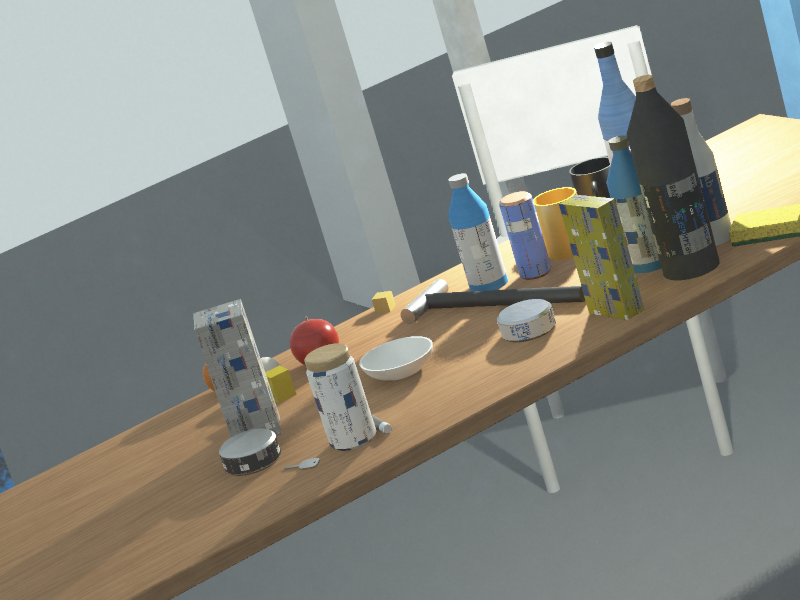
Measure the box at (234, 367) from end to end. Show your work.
Actual span ≈ 18.7 cm
Edge pixels: (215, 307), (255, 428)
Span in pixels = √((255 - 215)² + (428 - 307)²) = 127 px
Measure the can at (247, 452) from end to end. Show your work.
Actual span ≈ 8.2 cm
Edge pixels: (222, 461), (277, 442)
Span in pixels = √((277 - 222)² + (461 - 442)²) = 58 px
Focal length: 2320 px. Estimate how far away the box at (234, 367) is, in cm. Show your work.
Depth = focal length · actual span / span in pixels = 2320 · 18.7 / 127 = 341.6 cm
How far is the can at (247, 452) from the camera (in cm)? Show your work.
Depth = focal length · actual span / span in pixels = 2320 · 8.2 / 58 = 328.0 cm
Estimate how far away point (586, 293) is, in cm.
348.0
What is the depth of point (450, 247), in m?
6.648
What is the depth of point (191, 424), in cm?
354.0
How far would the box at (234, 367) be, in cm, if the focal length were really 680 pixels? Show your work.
Depth = focal length · actual span / span in pixels = 680 · 18.7 / 127 = 100.1 cm
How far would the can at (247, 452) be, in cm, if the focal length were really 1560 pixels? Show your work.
Depth = focal length · actual span / span in pixels = 1560 · 8.2 / 58 = 220.6 cm
